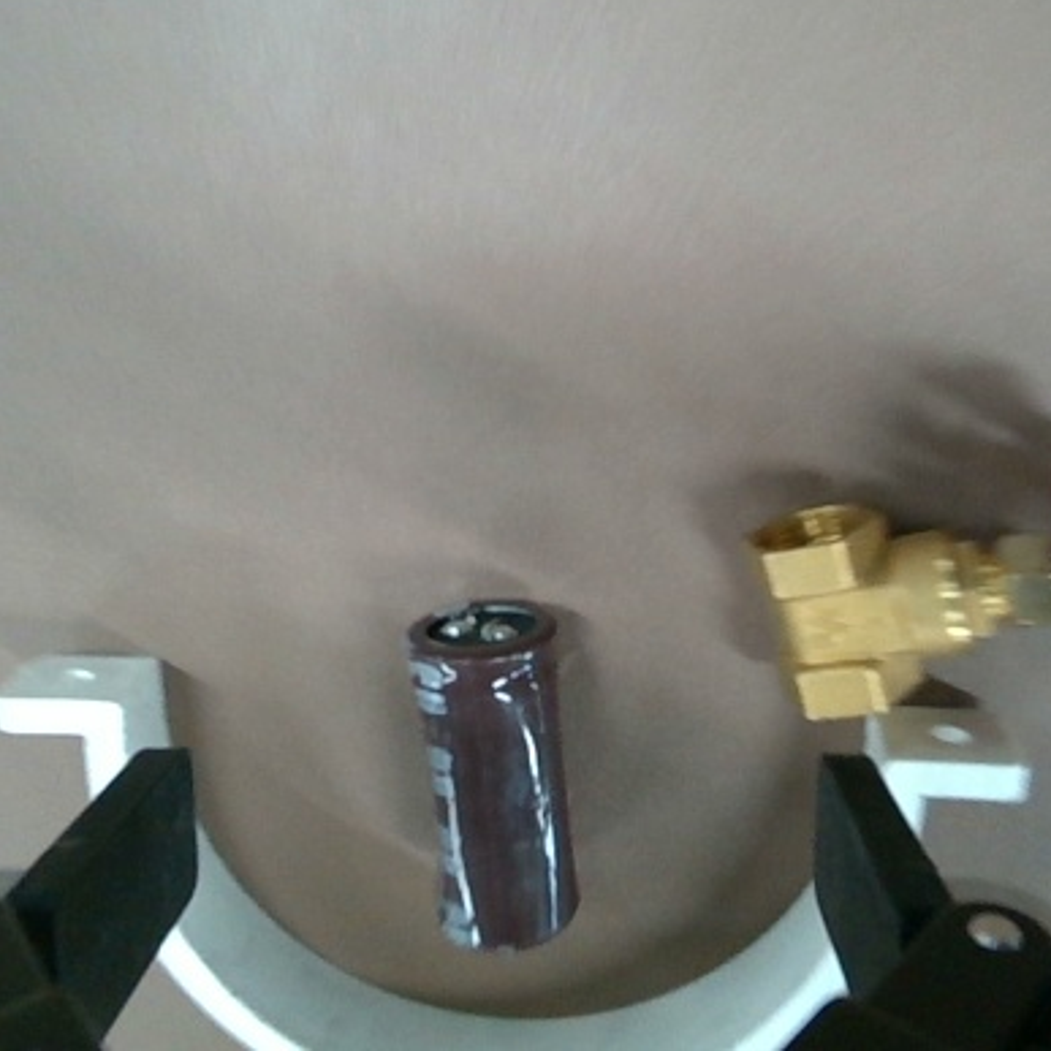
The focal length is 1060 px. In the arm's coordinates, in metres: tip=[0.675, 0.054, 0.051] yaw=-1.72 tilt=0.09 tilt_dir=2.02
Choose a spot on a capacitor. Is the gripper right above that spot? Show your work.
Capacitor: at (495, 775)
Spot straight below the gripper: (527, 724)
Offset right in the picture ≈ -0.006 m
Offset up in the picture ≈ -0.010 m
Picture right, in the arm's axes = (cos(yaw), sin(yaw)) = (cos(-1.72), sin(-1.72)) = (-0.149, -0.989)
Picture up, in the arm's axes = (-sin(yaw), cos(yaw)) = (0.989, -0.149)
Move = offset right * picture right + offset up * picture up = -0.006 * (-0.149, -0.989) + (-0.010) * (0.989, -0.149) = (-0.009, 0.007) m
New position = tip + move = (0.675, 0.054) + (-0.009, 0.007) = (0.666, 0.061) m
Distance to move = sqrt((-0.009)^2 + 0.007^2) = 0.011 m
Lined up (within 0.02 m)? 0.011 < 0.02, so yes
